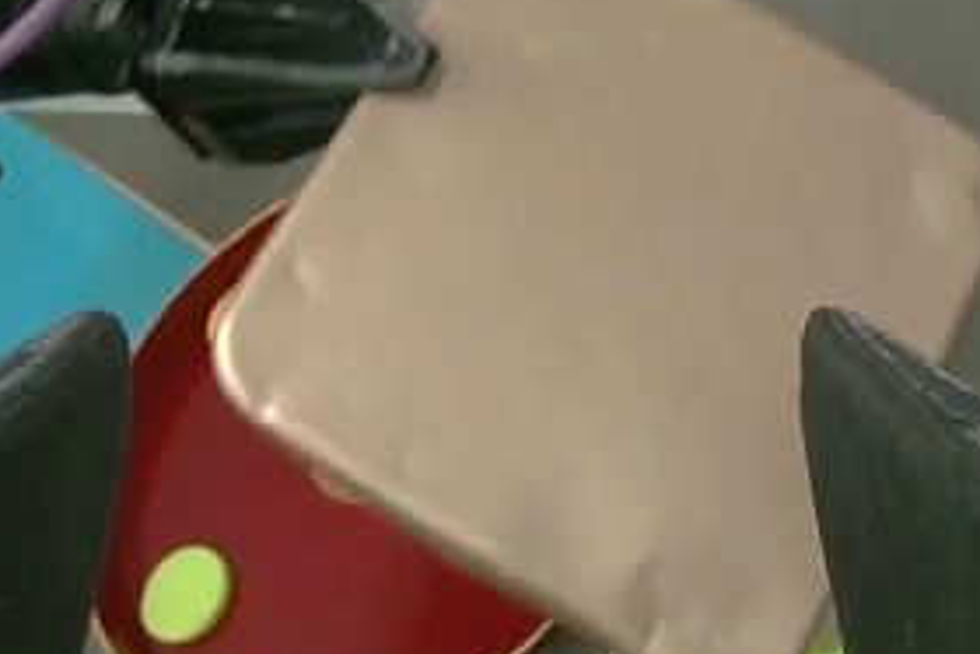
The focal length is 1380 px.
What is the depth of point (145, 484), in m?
0.686
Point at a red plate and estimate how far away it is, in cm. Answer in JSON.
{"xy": [351, 634], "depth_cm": 58.7}
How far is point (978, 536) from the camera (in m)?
0.097
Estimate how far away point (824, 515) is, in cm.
13.8
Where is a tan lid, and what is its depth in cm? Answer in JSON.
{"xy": [523, 309], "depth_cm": 37.3}
